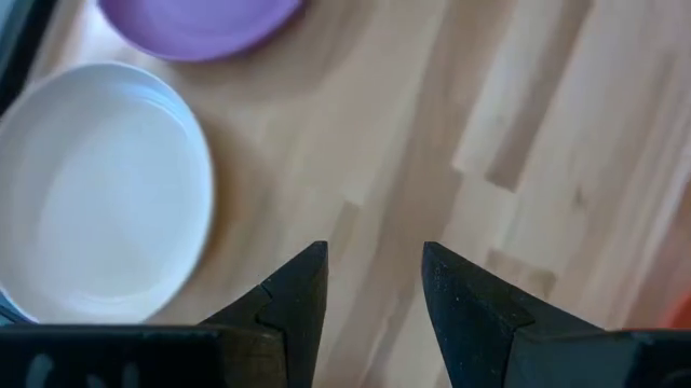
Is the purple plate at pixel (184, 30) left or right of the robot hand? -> left
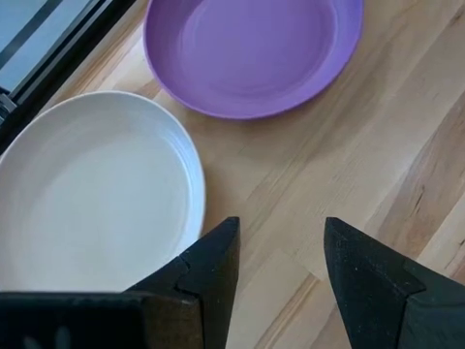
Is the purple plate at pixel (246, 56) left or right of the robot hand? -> left
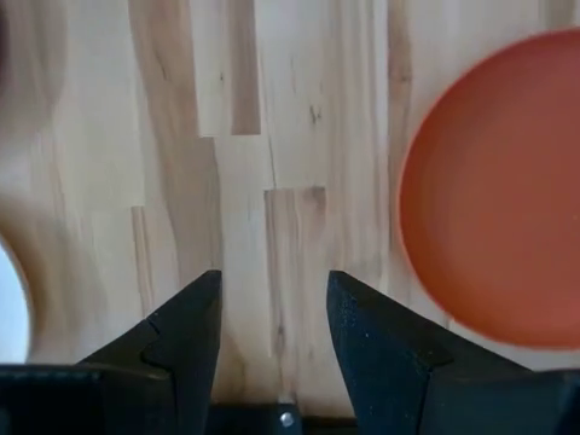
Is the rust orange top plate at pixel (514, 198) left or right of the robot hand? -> right
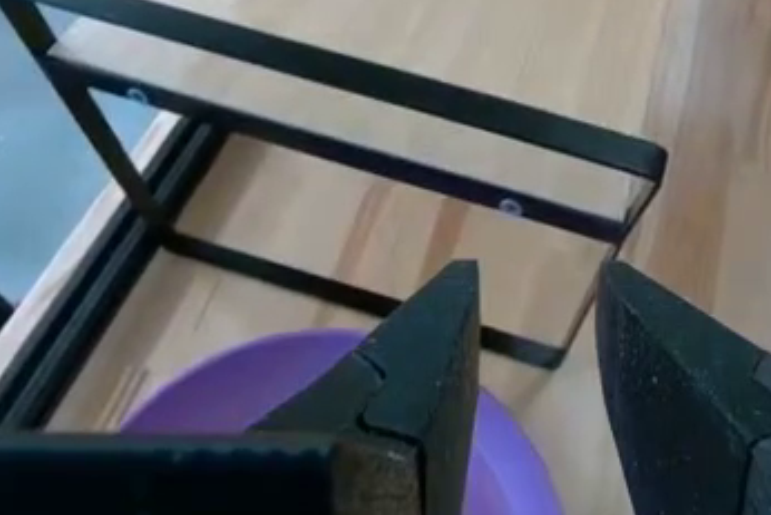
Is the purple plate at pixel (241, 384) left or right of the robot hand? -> left
